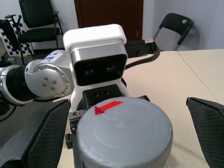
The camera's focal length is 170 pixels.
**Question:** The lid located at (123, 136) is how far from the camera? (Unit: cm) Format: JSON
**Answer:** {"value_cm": 7.3}

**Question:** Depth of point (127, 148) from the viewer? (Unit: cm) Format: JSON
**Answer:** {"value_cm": 6.8}

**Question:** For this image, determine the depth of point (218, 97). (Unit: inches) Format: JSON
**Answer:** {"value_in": 16.2}

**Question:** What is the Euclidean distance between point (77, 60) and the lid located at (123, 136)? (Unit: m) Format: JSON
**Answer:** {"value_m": 0.066}

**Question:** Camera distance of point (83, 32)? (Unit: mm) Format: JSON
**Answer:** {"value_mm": 124}

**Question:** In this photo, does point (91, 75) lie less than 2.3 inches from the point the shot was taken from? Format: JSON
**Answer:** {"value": false}

